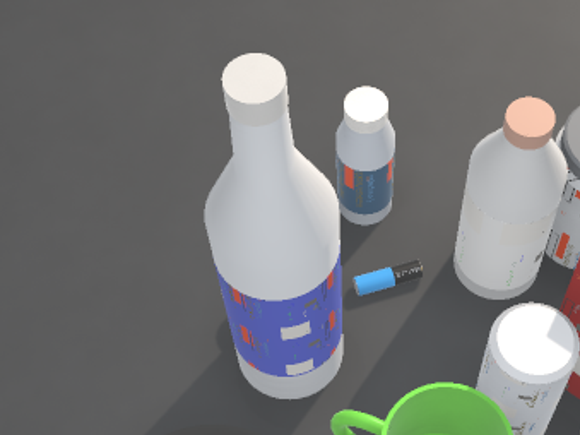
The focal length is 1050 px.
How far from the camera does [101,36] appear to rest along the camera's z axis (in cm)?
92.0

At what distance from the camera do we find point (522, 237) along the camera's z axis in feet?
2.269

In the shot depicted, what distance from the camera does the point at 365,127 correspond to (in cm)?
71.4

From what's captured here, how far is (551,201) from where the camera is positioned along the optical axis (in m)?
0.666

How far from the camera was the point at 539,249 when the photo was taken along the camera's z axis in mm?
720

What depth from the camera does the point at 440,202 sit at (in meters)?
0.814

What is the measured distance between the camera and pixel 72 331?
30.41 inches
